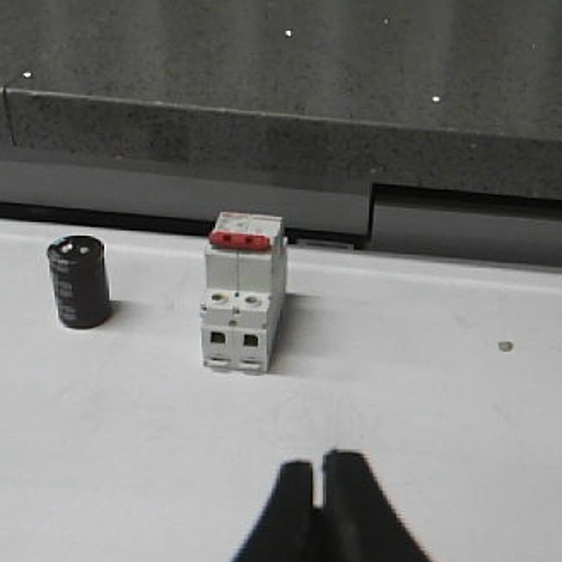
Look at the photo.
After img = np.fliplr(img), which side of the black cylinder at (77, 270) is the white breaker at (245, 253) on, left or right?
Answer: left
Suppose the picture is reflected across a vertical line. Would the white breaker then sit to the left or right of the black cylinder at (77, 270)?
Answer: left
